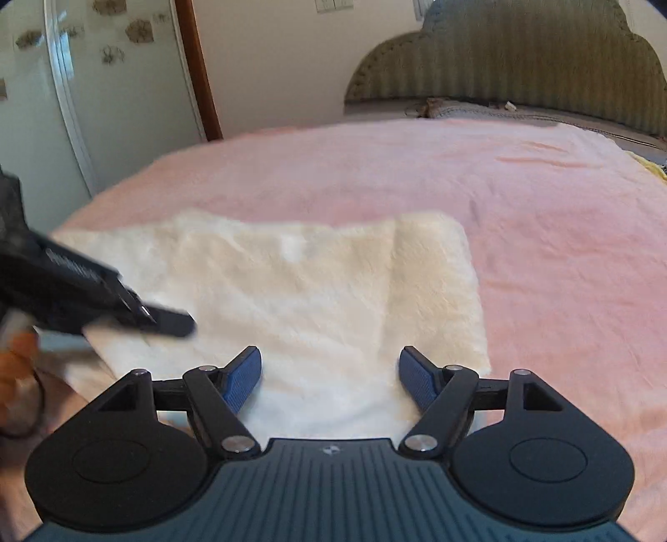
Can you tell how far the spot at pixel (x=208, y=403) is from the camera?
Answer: 0.071 meters
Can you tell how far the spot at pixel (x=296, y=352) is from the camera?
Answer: 0.150 meters
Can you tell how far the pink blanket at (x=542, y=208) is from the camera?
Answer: 0.265 meters
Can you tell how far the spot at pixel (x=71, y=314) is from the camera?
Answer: 0.143 meters
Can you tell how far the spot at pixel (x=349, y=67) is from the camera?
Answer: 1.162 meters
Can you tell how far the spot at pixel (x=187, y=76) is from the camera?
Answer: 1.253 meters
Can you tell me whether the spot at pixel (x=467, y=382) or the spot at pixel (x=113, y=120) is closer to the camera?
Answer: the spot at pixel (x=467, y=382)
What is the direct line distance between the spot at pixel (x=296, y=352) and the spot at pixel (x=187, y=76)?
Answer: 1.752 meters
